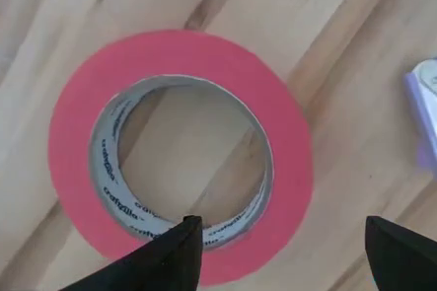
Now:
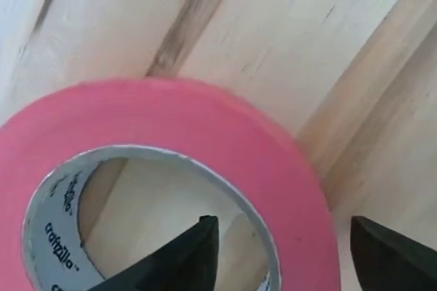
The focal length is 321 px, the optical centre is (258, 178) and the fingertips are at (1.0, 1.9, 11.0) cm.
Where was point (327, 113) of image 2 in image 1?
[306, 65]
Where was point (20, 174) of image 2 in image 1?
[94, 95]
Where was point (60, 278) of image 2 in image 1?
[108, 185]
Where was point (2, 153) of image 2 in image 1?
[83, 80]
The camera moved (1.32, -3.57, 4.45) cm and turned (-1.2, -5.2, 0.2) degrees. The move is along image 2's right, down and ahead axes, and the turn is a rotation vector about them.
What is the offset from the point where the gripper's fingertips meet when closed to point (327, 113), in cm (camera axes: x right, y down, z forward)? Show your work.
Match in image 1: (306, 65)
Lens distortion: small
Corrected for the turn = (306, 65) rotated by (1.2, 5.2, -0.2) degrees = (336, 55)
Disparity in y = 55 - 113 = -58 px
Pixels from centre = 55 - 178 = -123 px
Depth = (focal length * move down - pixels from centre * move ahead) / disparity = (321 * (-3.57) - (-123) * 4.45) / (-58) = (-1145.97 - (-547.35)) / (-58) = -598.62 / (-58) = 10.3 cm
Right of the camera = (x - centre x) * depth / focal length = (327 - 258) * 10.3 / 321 = 2.2 cm
Down from the camera = (y - centre y) * depth / focal length = (113 - 178) * 10.3 / 321 = -2.1 cm
Offset = (right, down, depth) - fingertips = (2.2, -2.1, 10.3) - (1.0, 1.9, 11.0) = (1.2, -4.0, -0.7) cm
Between the fingers? no
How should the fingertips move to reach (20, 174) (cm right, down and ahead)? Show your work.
Match in image 1: (94, 95)
Lens distortion: small
Corrected for the turn = (94, 95) rotated by (1.2, 5.2, -0.2) degrees = (128, 92)
Disparity in x = 128 - 20 = 108 px
Pixels from centre = 128 - 258 = -130 px
Depth = (focal length * move right - pixels from centre * move ahead) / disparity = (321 * 1.32 - (-130) * 4.45) / 108 = (423.72 - (-578.5)) / 108 = 1002.22 / 108 = 9.3 cm
Right of the camera = (x - centre x) * depth / focal length = (20 - 258) * 9.3 / 321 = -6.9 cm
Down from the camera = (y - centre y) * depth / focal length = (174 - 178) * 9.3 / 321 = -0.1 cm
Offset = (right, down, depth) - fingertips = (-6.9, -0.1, 9.3) - (1.0, 1.9, 11.0) = (-7.9, -2.0, -1.7) cm
Between the fingers? no
